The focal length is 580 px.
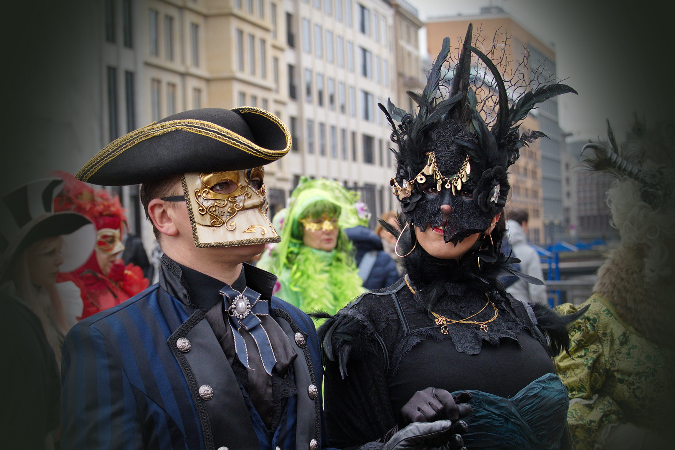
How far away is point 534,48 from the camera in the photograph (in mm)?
2471

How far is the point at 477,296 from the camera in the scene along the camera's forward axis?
7.30ft

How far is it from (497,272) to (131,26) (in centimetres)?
1884

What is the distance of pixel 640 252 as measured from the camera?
10.6 feet

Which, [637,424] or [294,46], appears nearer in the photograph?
[637,424]

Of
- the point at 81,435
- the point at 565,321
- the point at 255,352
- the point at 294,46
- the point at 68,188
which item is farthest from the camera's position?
the point at 294,46

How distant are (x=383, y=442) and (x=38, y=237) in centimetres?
263

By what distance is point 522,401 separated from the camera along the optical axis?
6.61 feet

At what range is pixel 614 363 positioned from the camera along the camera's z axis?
10.0 ft

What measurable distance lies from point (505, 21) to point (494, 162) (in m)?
0.61

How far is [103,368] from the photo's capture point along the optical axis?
1696mm

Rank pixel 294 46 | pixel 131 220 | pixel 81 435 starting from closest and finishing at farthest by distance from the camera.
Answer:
1. pixel 81 435
2. pixel 131 220
3. pixel 294 46

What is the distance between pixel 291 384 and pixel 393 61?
136ft

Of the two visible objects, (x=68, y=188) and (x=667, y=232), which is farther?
(x=68, y=188)

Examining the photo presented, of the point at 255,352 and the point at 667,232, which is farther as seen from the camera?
the point at 667,232

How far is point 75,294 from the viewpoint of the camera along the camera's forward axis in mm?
4152

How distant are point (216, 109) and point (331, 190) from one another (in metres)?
3.40

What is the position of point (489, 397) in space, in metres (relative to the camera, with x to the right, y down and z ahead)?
(0.52, 0.59, 1.96)

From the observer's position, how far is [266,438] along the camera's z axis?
5.98 feet

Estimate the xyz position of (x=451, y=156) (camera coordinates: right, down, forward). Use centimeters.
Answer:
(42, -25, 211)

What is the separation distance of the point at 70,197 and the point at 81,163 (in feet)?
24.7

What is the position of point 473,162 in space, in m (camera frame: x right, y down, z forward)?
(0.50, -0.23, 2.13)

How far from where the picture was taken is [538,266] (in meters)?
5.84
